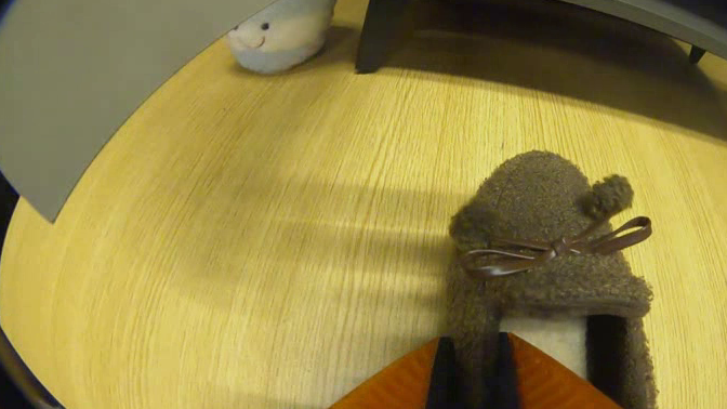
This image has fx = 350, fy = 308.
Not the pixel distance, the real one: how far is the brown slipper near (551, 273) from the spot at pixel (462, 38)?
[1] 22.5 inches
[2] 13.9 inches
[2] 13.9 inches
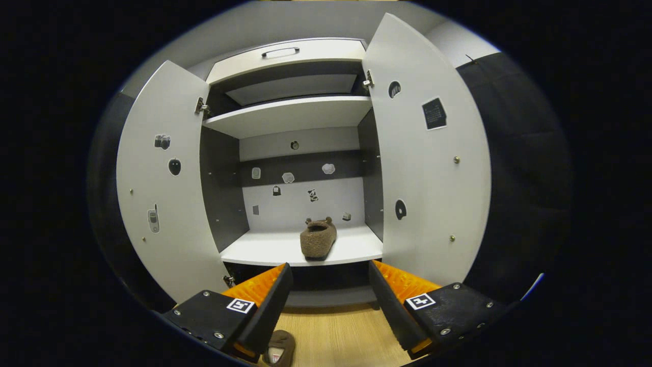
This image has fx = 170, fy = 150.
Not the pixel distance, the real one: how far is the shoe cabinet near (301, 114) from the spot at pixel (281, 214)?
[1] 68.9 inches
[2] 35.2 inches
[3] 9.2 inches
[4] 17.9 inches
[4] 17.9 inches
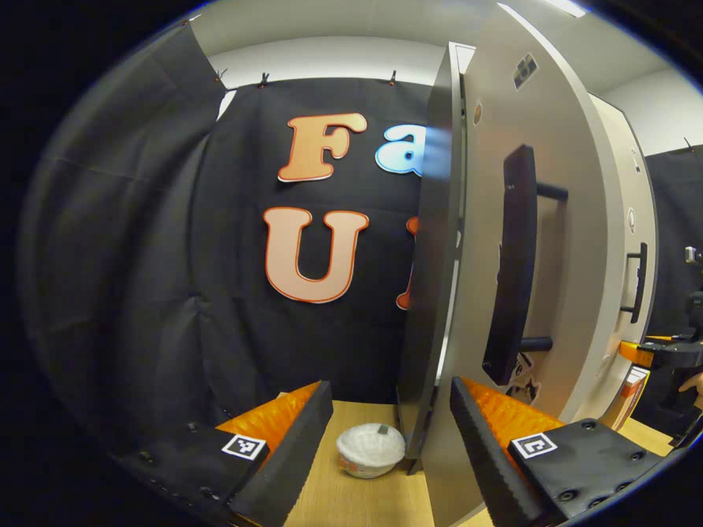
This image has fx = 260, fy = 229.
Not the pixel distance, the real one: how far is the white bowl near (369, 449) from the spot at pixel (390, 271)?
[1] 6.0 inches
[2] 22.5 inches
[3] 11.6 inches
[2] 22.5 inches
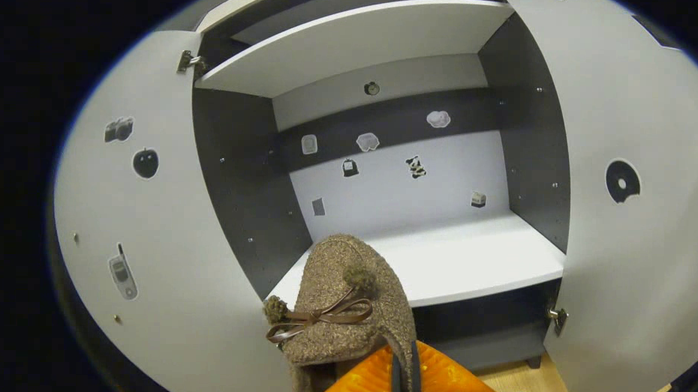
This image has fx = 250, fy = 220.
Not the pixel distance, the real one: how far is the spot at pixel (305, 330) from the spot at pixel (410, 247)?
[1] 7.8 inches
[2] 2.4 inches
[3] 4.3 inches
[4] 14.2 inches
[4] 14.2 inches
